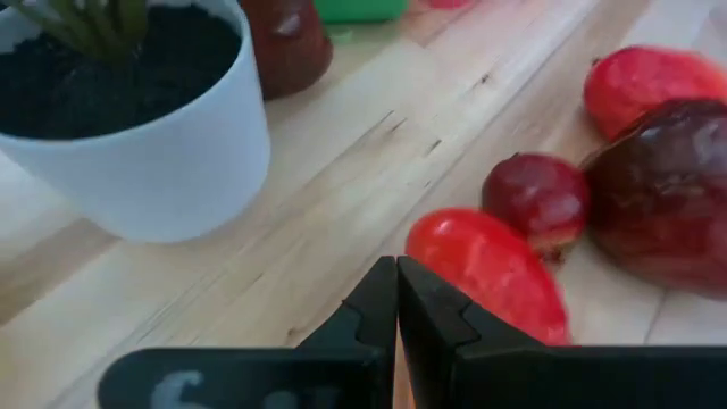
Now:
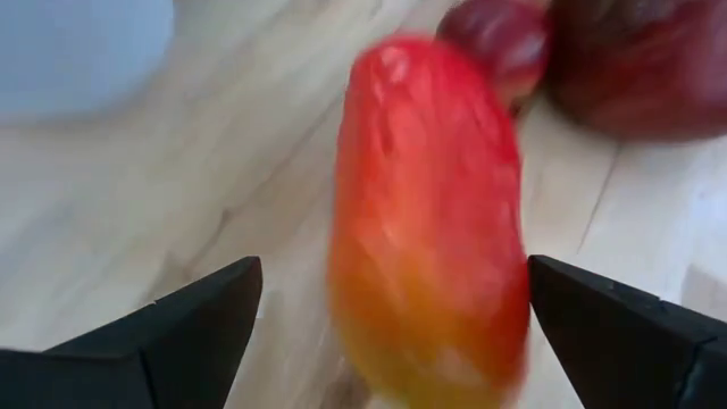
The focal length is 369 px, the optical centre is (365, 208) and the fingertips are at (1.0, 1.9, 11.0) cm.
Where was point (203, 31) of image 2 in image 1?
[287, 164]
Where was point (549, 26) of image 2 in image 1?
[585, 184]
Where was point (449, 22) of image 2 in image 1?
[490, 191]
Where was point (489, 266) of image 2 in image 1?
out of view
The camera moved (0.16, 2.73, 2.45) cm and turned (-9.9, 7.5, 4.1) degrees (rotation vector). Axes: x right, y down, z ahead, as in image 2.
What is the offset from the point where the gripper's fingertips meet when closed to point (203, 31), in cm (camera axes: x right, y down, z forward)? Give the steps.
In image 1: (287, 164)
Lens distortion: small
With the camera's turn undone = (287, 164) rotated by (9.9, -7.5, -4.1) degrees = (225, 102)
Disparity in y = 102 − 31 = 71 px
Pixels from centre = 102 − 208 = -106 px
Depth = (focal length × move down − pixels from centre × move ahead) ÷ disparity = (369 × 2.73 − (-106) × 2.45) ÷ 71 = (1007.37 − (-259.7)) ÷ 71 = 1267.07 ÷ 71 = 17.8 cm
Right of the camera = (x − centre x) × depth ÷ focal length = (203 − 365) × 17.8 ÷ 369 = -7.8 cm
Down from the camera = (y − centre y) × depth ÷ focal length = (31 − 208) × 17.8 ÷ 369 = -8.5 cm
Offset = (right, down, depth) − fingertips = (-7.8, -8.5, 17.8) − (1.0, 1.9, 11.0) = (-8.8, -10.4, 6.8) cm
Between the fingers? no
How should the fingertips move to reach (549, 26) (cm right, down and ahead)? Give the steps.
In image 1: (585, 184)
Lens distortion: small
With the camera's turn undone = (585, 184) rotated by (9.9, -7.5, -4.1) degrees = (525, 109)
Disparity in y = 109 − 26 = 83 px
Pixels from centre = 109 − 208 = -99 px
Depth = (focal length × move down − pixels from centre × move ahead) ÷ disparity = (369 × 2.73 − (-99) × 2.45) ÷ 83 = (1007.37 − (-242.55)) ÷ 83 = 1249.92 ÷ 83 = 15.1 cm
Right of the camera = (x − centre x) × depth ÷ focal length = (549 − 365) × 15.1 ÷ 369 = 7.5 cm
Down from the camera = (y − centre y) × depth ÷ focal length = (26 − 208) × 15.1 ÷ 369 = -7.4 cm
Offset = (right, down, depth) − fingertips = (7.5, -7.4, 15.1) − (1.0, 1.9, 11.0) = (6.5, -9.3, 4.1) cm
Between the fingers? no
